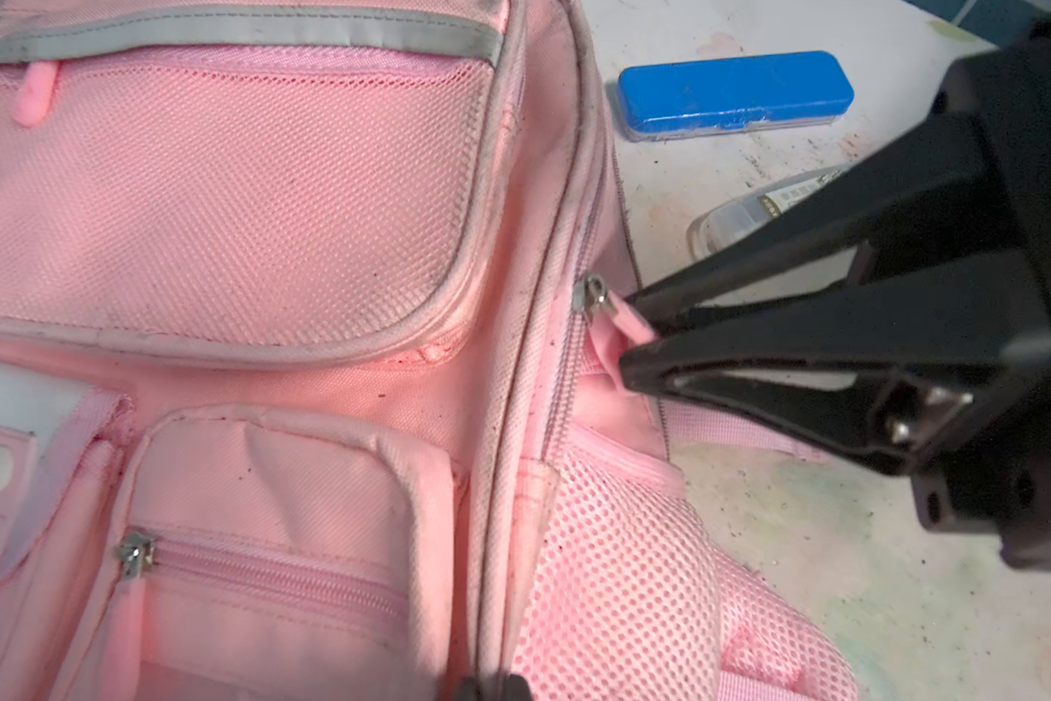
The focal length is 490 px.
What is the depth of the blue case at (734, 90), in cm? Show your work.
Physical span ≈ 5.3 cm
Opposite edges: (732, 58), (738, 131)
Apparent span = √((738 − 732)² + (131 − 58)²) = 73 px
Depth = focal length × physical span / apparent span = 490 × 5.3 / 73 = 35.6 cm
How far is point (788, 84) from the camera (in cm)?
34.0
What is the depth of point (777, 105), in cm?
33.4
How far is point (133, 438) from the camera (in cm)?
15.6
